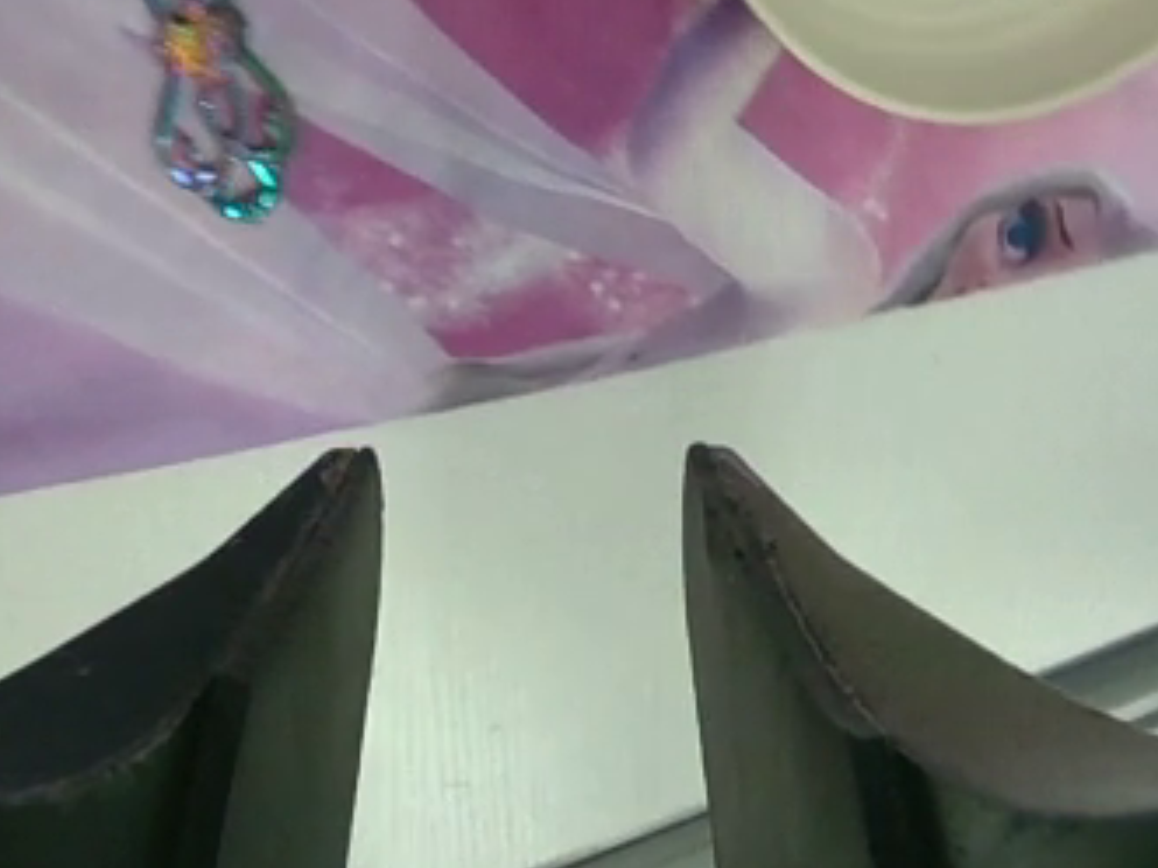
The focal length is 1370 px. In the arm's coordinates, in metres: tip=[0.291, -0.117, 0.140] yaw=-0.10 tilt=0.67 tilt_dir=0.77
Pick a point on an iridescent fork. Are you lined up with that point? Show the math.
Iridescent fork: pixel (225, 127)
Going straight down, the gripper lands at: (230, 193)
Gap right in the image ≈ 0.000 m
Gap up in the image ≈ 0.012 m
Image right, in the arm's axes = (cos(yaw), sin(yaw)) = (cos(-0.10), sin(-0.10)) = (0.995, -0.100)
Image up, in the arm's axes = (-sin(yaw), cos(yaw)) = (0.100, 0.995)
Move = gap right × image right + gap up × image up = 0.000 × (0.995, -0.100) + 0.012 × (0.100, 0.995) = (0.001, 0.012) m
Goal = tip + move = (0.291, -0.117) + (0.001, 0.012) = (0.292, -0.105) m
Length of the move = √(0.001² + 0.012²) = 0.012 m
Lined up (within 0.02 m)? 0.012 < 0.02, so yes
